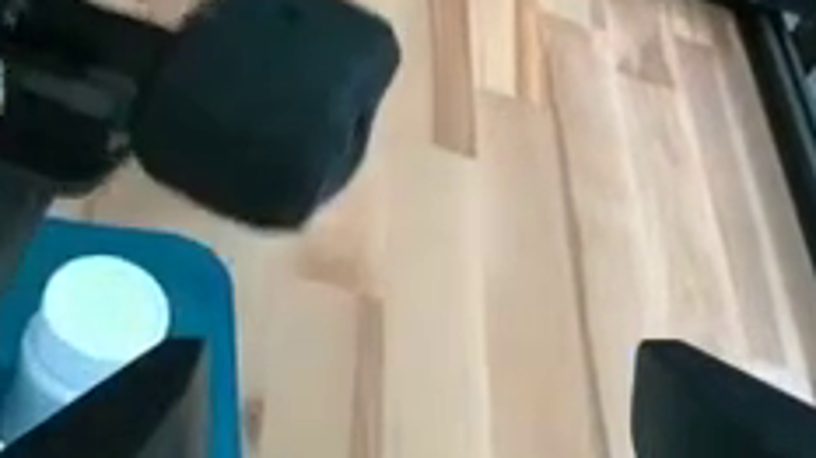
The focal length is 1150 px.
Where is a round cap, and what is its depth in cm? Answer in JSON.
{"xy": [103, 319], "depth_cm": 31.8}
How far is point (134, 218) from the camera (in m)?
0.439
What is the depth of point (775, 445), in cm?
8.3
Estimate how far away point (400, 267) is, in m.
0.473
